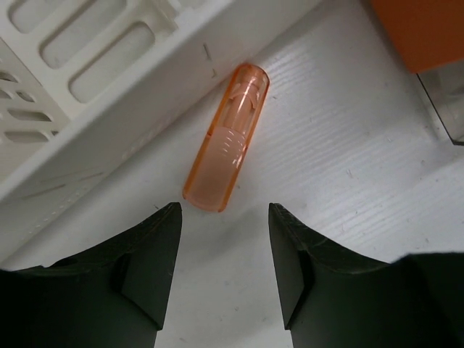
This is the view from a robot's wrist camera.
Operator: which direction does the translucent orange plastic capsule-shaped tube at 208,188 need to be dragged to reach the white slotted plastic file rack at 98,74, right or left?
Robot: Left.
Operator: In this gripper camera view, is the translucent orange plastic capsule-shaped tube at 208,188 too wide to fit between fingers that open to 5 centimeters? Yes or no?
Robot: No.
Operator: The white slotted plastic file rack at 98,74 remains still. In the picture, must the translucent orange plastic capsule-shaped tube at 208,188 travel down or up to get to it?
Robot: Up.
